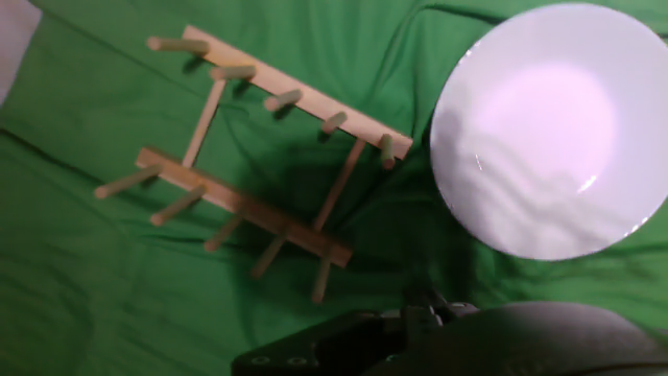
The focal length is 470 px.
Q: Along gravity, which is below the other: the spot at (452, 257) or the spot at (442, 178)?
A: The spot at (452, 257)
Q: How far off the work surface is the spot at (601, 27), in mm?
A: 20 mm
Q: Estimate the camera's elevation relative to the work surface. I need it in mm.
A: 419 mm
